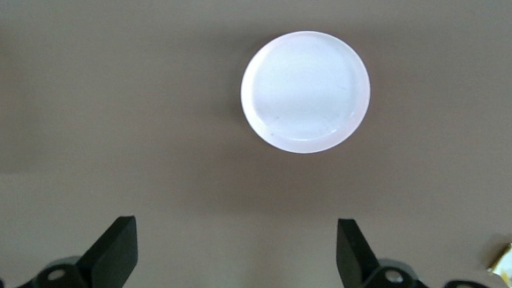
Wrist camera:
<question>Does the pink plate have a width larger than 0.4 metres? Return a boolean.</question>
<answer>false</answer>
<question>Estimate how far from the lens the pink plate is. Use meters.</question>
<answer>approximately 0.510 metres</answer>
